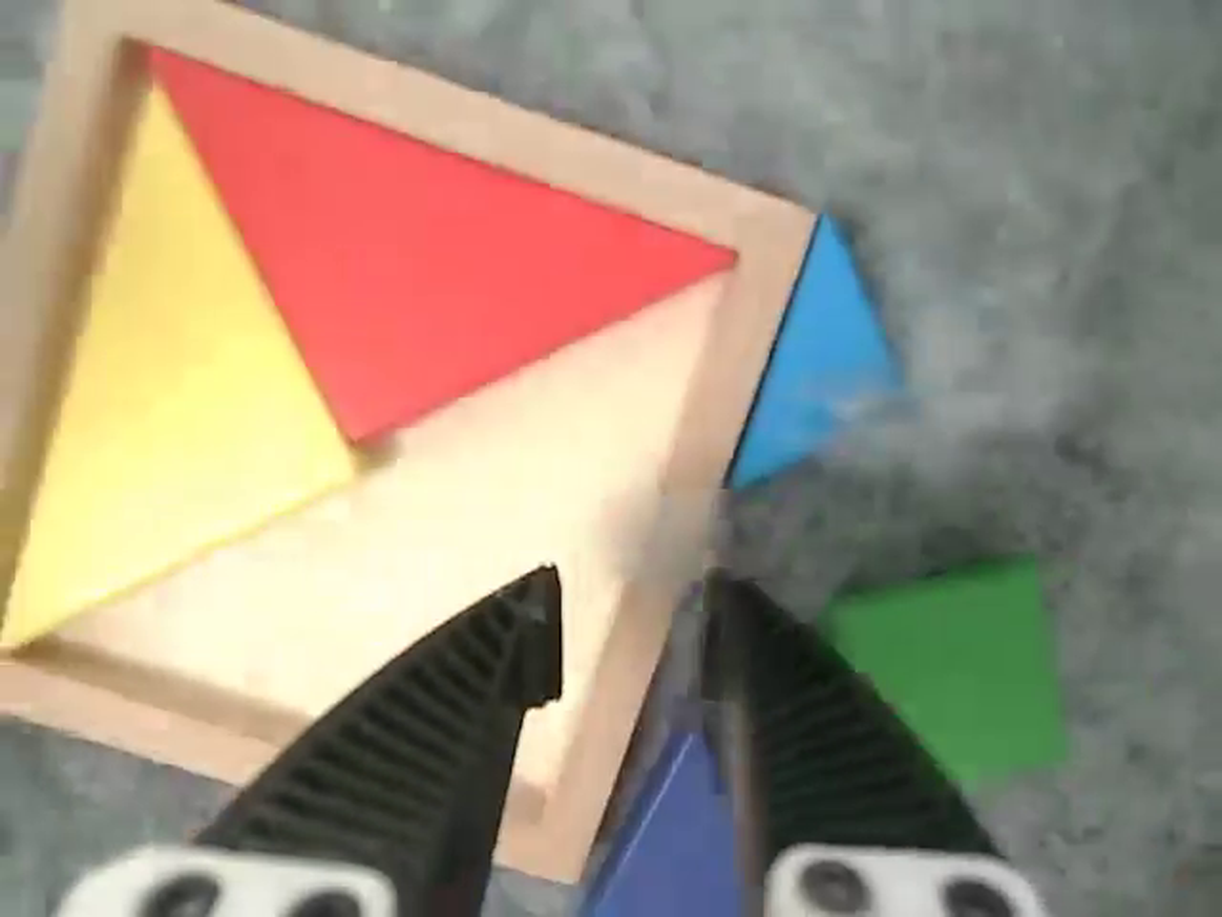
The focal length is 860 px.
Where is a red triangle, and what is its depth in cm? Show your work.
Location: (422, 268)
Edges: (344, 432), (443, 151)
Apparent span = sqrt((443 - 344)**2 + (432 - 151)**2) = 298 px
Actual span ~ 4.9 cm
Depth = focal length * actual span / apparent span = 860 * 4.9 / 298 = 14.1 cm
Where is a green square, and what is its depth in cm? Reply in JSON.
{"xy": [951, 648], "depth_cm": 15.0}
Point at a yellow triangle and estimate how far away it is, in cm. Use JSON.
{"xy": [197, 430], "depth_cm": 14.5}
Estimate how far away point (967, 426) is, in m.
0.151
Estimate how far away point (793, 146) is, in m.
0.146
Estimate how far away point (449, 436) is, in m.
0.152
